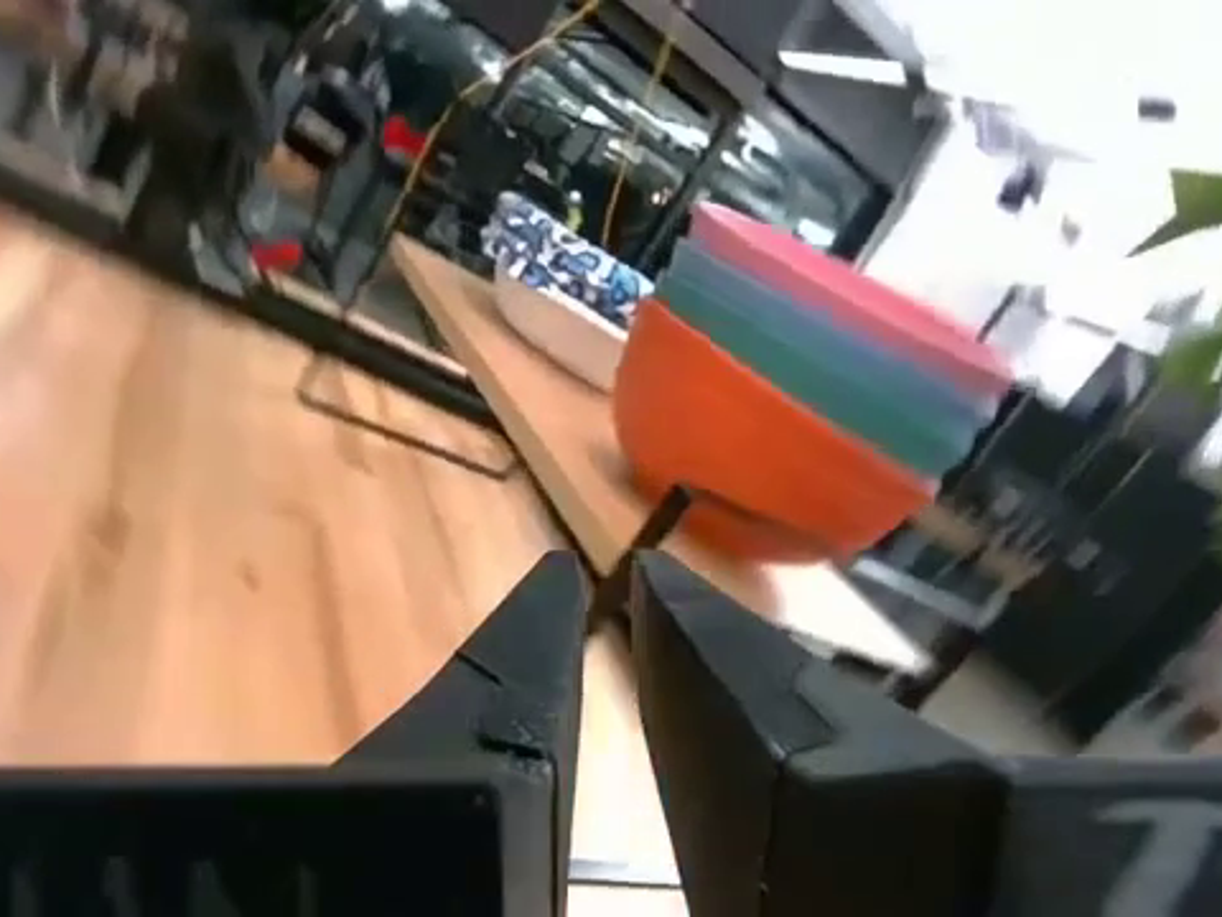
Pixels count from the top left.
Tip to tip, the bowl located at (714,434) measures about 0.12 m.
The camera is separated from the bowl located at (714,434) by 0.32 m.
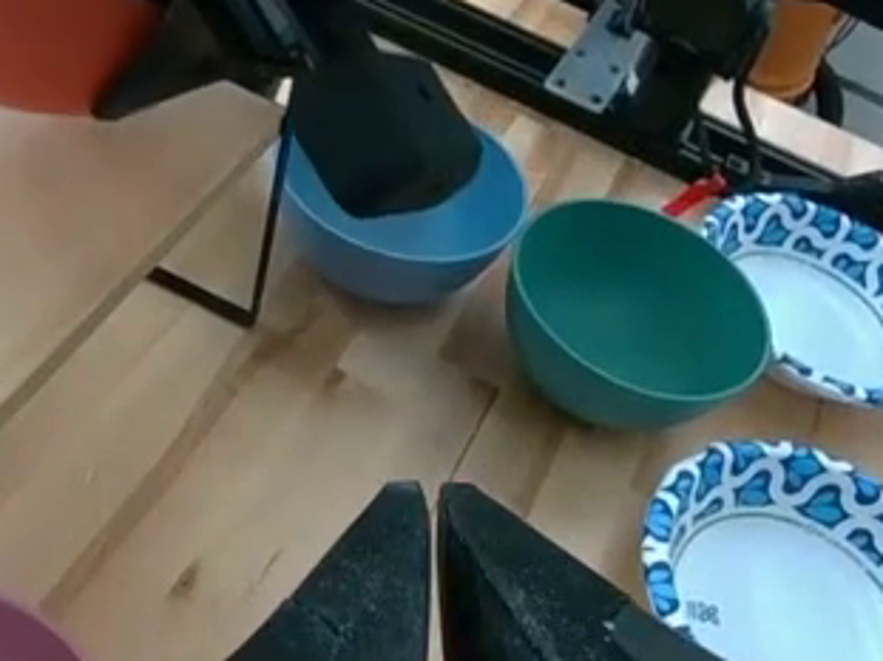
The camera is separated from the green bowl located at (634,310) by 0.56 m.
